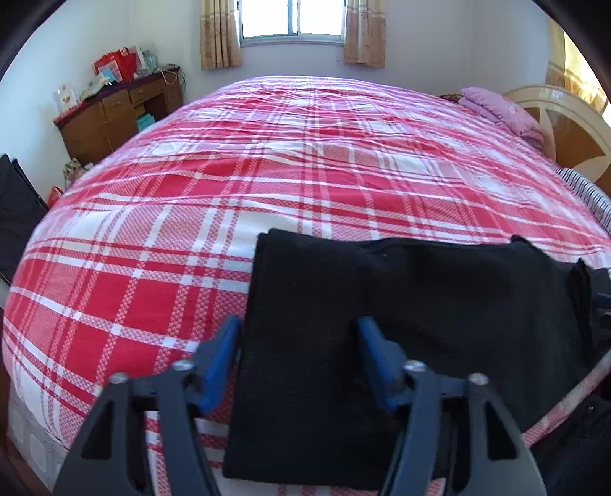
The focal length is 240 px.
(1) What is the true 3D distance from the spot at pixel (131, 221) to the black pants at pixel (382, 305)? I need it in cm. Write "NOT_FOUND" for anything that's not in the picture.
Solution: 18.0 cm
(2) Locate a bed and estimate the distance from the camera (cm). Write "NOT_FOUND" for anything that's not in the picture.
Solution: (267, 172), 20.9 cm
